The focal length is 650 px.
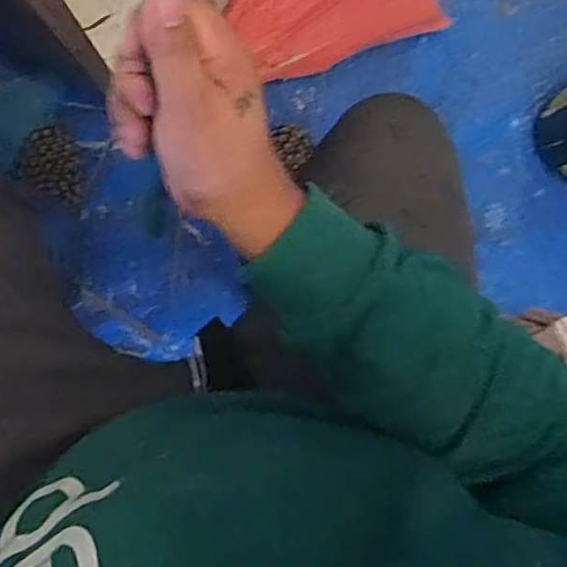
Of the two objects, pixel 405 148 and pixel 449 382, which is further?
pixel 405 148

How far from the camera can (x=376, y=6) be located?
40.48 inches

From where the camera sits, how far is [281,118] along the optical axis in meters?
1.04

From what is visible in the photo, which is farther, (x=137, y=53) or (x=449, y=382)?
(x=449, y=382)

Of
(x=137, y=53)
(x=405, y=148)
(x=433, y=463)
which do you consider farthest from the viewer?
(x=405, y=148)

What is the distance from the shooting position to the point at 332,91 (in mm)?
1042

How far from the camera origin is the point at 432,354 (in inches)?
14.07

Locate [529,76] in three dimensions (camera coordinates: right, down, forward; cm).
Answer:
(39.3, -33.7, 104.8)

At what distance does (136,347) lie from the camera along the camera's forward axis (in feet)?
3.45

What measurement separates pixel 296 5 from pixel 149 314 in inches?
21.89

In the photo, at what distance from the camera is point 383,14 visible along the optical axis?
1028mm

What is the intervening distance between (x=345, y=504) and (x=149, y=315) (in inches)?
30.17

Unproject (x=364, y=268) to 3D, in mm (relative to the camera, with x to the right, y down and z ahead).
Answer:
(41, -10, 356)

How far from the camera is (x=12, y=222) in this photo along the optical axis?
19.68 inches

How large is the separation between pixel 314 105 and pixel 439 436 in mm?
781

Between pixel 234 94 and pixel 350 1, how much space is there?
824mm

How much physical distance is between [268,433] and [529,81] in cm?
88.2

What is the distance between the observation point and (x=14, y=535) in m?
0.36

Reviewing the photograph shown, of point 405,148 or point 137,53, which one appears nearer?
point 137,53

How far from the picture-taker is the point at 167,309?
104.7cm

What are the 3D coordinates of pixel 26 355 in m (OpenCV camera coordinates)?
(-0.190, 0.051, 0.486)

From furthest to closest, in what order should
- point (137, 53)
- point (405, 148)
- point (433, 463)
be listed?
point (405, 148) → point (433, 463) → point (137, 53)

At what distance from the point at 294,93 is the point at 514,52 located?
0.36 m
